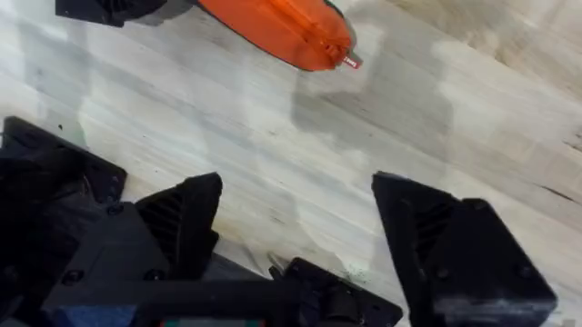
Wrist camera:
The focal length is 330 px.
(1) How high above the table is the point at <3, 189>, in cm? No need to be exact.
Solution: It's 14 cm up.
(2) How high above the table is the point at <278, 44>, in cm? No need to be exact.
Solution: It's 6 cm up.
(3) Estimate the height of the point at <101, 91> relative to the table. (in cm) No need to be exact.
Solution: Its height is 0 cm.
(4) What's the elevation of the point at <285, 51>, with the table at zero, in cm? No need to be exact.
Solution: Its height is 6 cm.
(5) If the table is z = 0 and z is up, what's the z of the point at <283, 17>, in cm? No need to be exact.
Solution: Its height is 8 cm.
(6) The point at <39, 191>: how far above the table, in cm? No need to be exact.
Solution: Its height is 9 cm.
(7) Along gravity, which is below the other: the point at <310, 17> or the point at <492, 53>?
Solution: It's the point at <492, 53>.
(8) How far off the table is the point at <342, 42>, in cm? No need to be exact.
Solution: Its height is 7 cm.
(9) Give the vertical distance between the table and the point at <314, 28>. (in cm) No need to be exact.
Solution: Its height is 8 cm.
